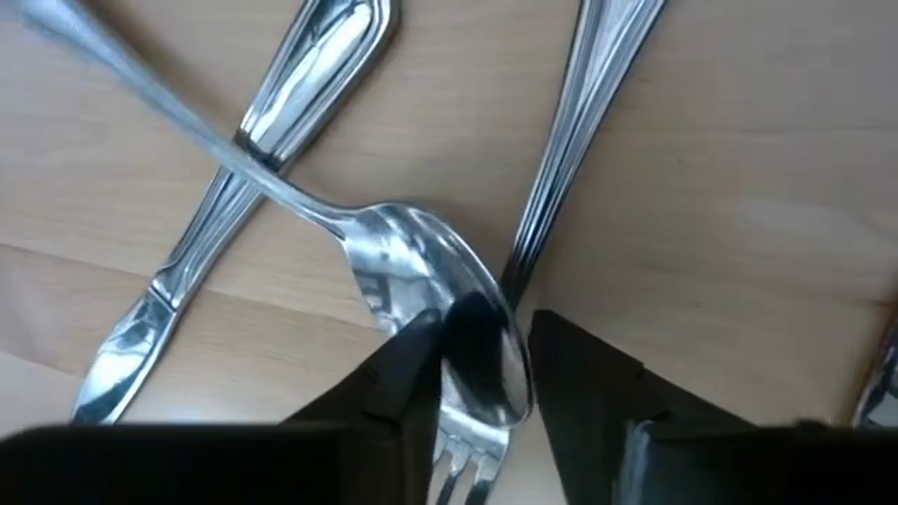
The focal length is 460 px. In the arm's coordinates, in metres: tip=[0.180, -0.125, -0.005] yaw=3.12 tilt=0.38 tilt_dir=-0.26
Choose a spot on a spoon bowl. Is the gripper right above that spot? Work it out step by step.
Spoon bowl: pixel (427, 293)
Spot straight below the gripper: (492, 329)
Offset right in the picture ~ -0.011 m
Offset up in the picture ~ 0.012 m
Picture right, in the arm's axes = (cos(yaw), sin(yaw)) = (cos(3.12), sin(3.12)) = (-1.000, 0.022)
Picture up, in the arm's axes = (-sin(yaw), cos(yaw)) = (-0.022, -1.000)
Move = offset right * picture right + offset up * picture up = -0.011 * (-1.000, 0.022) + 0.012 * (-0.022, -1.000) = (0.011, -0.012) m
New position = tip + move = (0.180, -0.125) + (0.011, -0.012) = (0.191, -0.137) m
Distance to move = sqrt(0.011**2 + (-0.012)**2) = 0.016 m
Lined up (within 0.02 m)? 0.016 < 0.02, so yes
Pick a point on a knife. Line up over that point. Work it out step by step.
Knife: pixel (253, 197)
Spot straight below the gripper: (492, 329)
Offset right in the picture ~ -0.064 m
Offset up in the picture ~ 0.030 m
Picture right, in the arm's axes = (cos(yaw), sin(yaw)) = (cos(3.12), sin(3.12)) = (-1.000, 0.022)
Picture up, in the arm's axes = (-sin(yaw), cos(yaw)) = (-0.022, -1.000)
Move = offset right * picture right + offset up * picture up = -0.064 * (-1.000, 0.022) + 0.030 * (-0.022, -1.000) = (0.063, -0.031) m
New position = tip + move = (0.180, -0.125) + (0.063, -0.031) = (0.243, -0.156) m
Distance to move = sqrt(0.063**2 + (-0.031)**2) = 0.070 m
Lined up already (within 0.02 m)? 0.070 >= 0.02, so no
